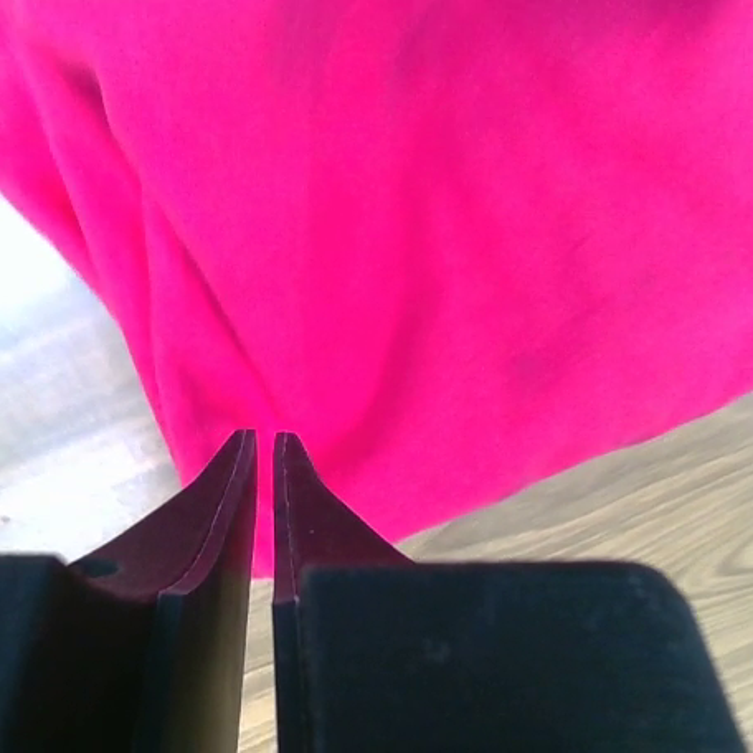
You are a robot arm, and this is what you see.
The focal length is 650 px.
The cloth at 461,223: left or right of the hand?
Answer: Right
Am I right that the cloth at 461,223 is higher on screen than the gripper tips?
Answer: Yes
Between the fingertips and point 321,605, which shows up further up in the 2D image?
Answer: The fingertips
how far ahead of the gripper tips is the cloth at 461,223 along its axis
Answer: 6.7 cm
